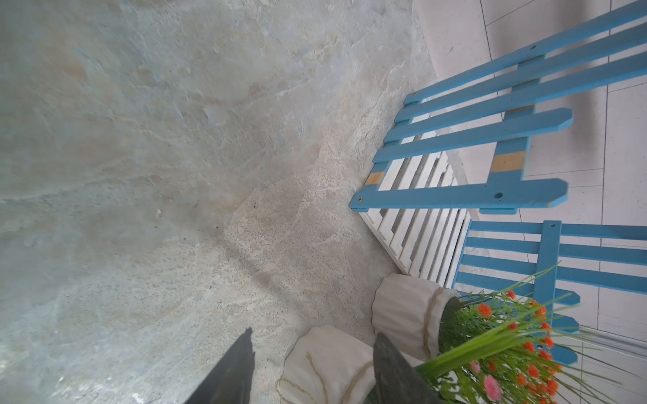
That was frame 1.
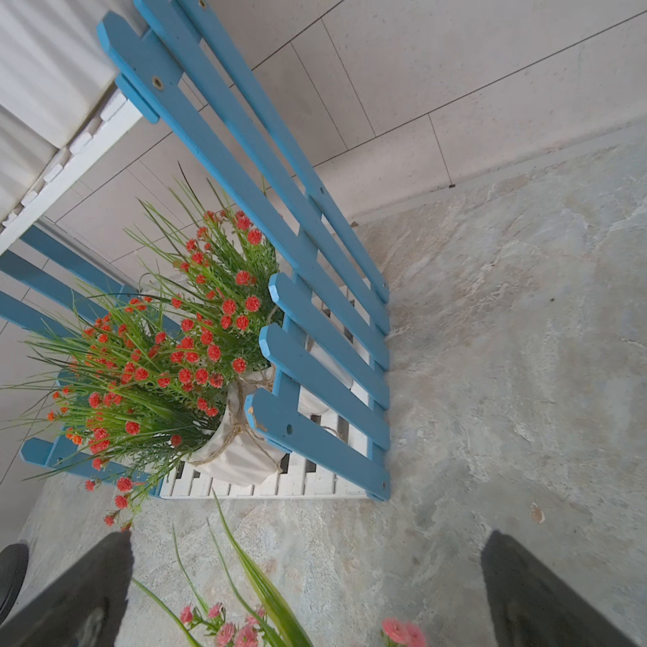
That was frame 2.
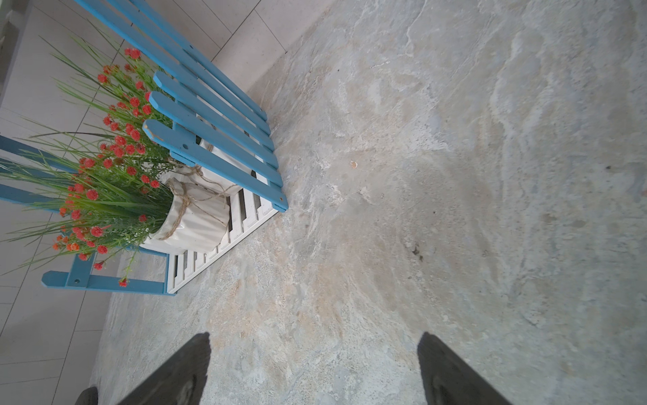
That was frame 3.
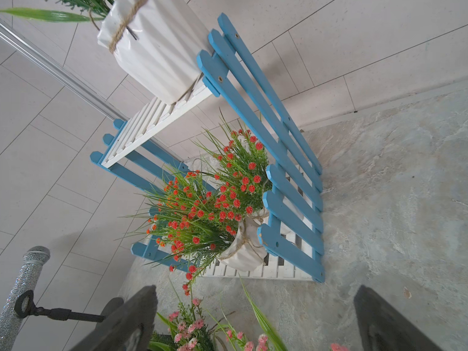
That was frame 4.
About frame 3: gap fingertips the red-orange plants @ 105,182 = 27 centimeters
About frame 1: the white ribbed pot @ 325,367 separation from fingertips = 11 centimeters
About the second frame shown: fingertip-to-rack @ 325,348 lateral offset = 1 centimeter to the right
